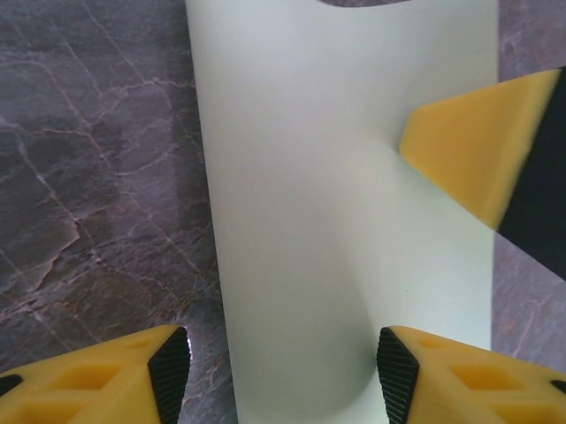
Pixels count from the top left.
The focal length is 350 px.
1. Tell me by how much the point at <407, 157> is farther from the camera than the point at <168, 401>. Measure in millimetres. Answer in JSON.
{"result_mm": 23}
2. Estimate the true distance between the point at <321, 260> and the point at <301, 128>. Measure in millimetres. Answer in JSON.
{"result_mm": 37}
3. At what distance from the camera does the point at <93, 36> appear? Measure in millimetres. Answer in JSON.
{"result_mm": 84}
